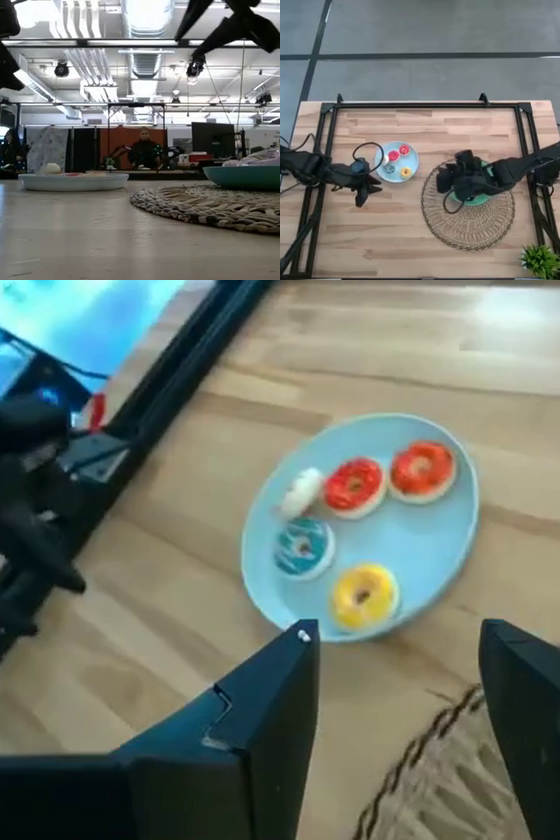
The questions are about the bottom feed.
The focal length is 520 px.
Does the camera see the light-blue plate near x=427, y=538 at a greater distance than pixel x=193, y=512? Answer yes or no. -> No.
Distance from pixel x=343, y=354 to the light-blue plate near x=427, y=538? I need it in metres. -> I'd say 0.231 m.
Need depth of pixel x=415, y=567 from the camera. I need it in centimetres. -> 33.9 cm.
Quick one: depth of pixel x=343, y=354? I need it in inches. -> Estimated at 19.0 in.
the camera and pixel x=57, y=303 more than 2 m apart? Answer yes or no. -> Yes.
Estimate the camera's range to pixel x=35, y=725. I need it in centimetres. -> Roughly 47.1 cm.
